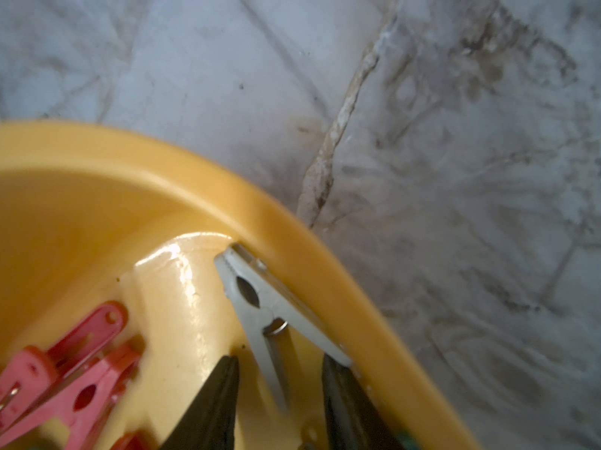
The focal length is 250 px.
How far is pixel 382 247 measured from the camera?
99mm

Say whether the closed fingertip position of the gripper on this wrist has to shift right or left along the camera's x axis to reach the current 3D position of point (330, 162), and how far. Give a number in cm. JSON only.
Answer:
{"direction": "right", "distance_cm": 1.7}

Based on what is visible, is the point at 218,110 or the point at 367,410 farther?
the point at 218,110

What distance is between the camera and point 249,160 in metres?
0.094

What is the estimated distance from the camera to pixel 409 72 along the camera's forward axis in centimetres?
9.5

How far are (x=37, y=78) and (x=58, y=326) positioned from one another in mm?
87

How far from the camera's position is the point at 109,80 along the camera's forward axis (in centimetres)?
9.0

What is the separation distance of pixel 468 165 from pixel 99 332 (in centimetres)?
14.7

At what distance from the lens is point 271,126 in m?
0.094

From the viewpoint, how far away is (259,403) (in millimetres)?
93

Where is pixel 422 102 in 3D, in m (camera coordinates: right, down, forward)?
(0.044, -0.042, 0.096)

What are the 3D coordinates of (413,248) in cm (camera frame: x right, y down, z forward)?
(4.2, 0.8, 10.0)

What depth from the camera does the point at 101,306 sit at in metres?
0.087

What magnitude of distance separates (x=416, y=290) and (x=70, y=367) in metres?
0.131

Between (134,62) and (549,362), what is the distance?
7.49 inches

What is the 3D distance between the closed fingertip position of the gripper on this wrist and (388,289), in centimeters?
4.9

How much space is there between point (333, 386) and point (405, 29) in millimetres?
117

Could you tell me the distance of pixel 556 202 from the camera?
0.332ft

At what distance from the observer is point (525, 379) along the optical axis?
10.5cm

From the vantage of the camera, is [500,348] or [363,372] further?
[500,348]

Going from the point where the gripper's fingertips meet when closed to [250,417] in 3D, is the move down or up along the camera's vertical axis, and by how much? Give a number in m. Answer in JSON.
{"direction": "down", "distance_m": 0.018}

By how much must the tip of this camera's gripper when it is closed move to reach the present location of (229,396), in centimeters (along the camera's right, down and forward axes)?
(-1.6, 0.1, -1.6)

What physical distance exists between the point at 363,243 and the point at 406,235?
0.017m

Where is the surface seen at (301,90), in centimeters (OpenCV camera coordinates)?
(0.0, -4.6, 9.4)
